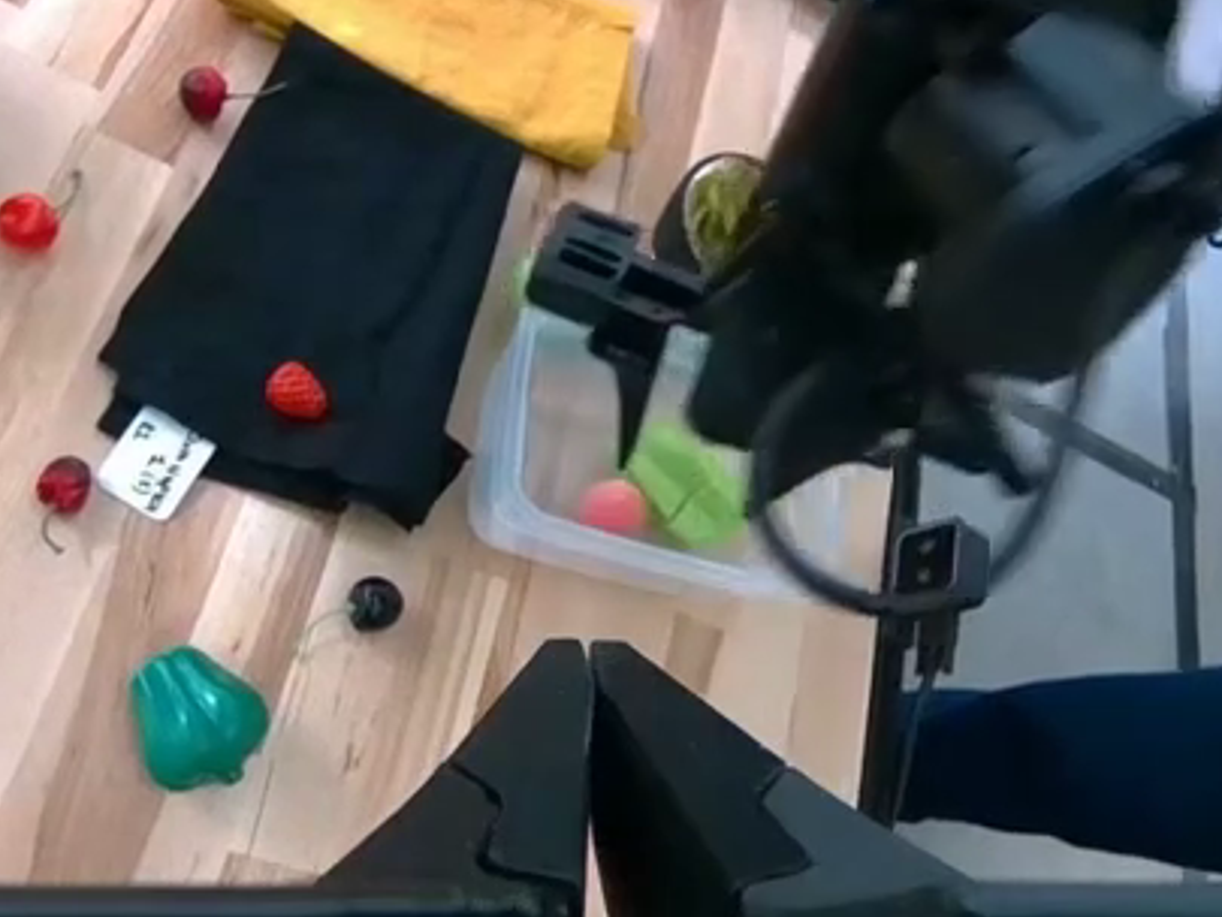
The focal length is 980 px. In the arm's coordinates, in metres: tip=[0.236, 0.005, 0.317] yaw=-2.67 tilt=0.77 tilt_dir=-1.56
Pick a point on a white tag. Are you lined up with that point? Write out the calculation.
White tag: at (161, 453)
Where the gripper would land if lowered vertically: (220, 805)
Offset right in the image ≈ -0.039 m
Offset up in the image ≈ 0.148 m
Image right, in the arm's axes = (cos(yaw), sin(yaw)) = (cos(-2.67), sin(-2.67)) = (-0.891, -0.454)
Image up, in the arm's axes = (-sin(yaw), cos(yaw)) = (0.454, -0.891)
Move = offset right × image right + offset up × image up = -0.039 × (-0.891, -0.454) + 0.148 × (0.454, -0.891) = (0.102, -0.114) m
Target = tip + move = (0.236, 0.005) + (0.102, -0.114) = (0.338, -0.109) m
Distance to move = √(0.102² + (-0.114)²) = 0.153 m
Lined up (within 0.02 m)? 0.153 ≥ 0.02, so no
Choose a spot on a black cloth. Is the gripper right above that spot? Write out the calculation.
Black cloth: at (330, 254)
Where the gripper would land if lowered vertically: (220, 805)
Offset right in the image ≈ 0.028 m
Offset up in the image ≈ 0.263 m
Image right, in the arm's axes = (cos(yaw), sin(yaw)) = (cos(-2.67), sin(-2.67)) = (-0.891, -0.454)
Image up, in the arm's axes = (-sin(yaw), cos(yaw)) = (0.454, -0.891)
Move = offset right × image right + offset up × image up = 0.028 × (-0.891, -0.454) + 0.263 × (0.454, -0.891) = (0.094, -0.247) m
Target = tip + move = (0.236, 0.005) + (0.094, -0.247) = (0.330, -0.242) m
Distance to move = √(0.094² + (-0.247)²) = 0.264 m
Lined up (within 0.02 m)? 0.264 ≥ 0.02, so no
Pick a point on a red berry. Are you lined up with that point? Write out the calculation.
Red berry: at (297, 393)
Where the gripper would land if lowered vertically: (220, 805)
Offset right in the image ≈ 0.015 m
Offset up in the image ≈ 0.180 m
Image right, in the arm's axes = (cos(yaw), sin(yaw)) = (cos(-2.67), sin(-2.67)) = (-0.891, -0.454)
Image up, in the arm's axes = (-sin(yaw), cos(yaw)) = (0.454, -0.891)
Move = offset right × image right + offset up × image up = 0.015 × (-0.891, -0.454) + 0.180 × (0.454, -0.891) = (0.068, -0.167) m
Target = tip + move = (0.236, 0.005) + (0.068, -0.167) = (0.304, -0.162) m
Distance to move = √(0.068² + (-0.167)²) = 0.180 m
Lined up (within 0.02 m)? 0.180 ≥ 0.02, so no
